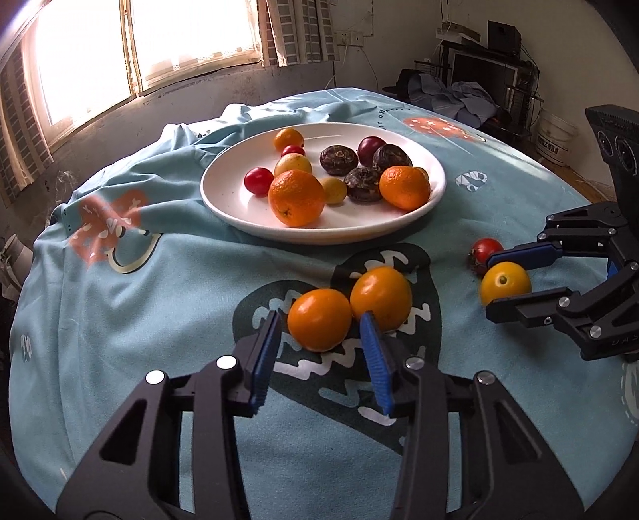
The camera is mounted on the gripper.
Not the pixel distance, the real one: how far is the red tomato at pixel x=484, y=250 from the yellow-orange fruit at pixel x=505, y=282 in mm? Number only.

52

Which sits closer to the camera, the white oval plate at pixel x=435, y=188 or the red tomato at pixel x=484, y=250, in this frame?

red tomato

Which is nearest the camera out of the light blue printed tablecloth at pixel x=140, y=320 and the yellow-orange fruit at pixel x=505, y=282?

yellow-orange fruit

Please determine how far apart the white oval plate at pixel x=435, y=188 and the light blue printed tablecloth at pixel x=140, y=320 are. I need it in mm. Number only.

276

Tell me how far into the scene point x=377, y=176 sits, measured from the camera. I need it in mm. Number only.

220

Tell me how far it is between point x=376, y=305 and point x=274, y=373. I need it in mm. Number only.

70

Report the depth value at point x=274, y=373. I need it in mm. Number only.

128

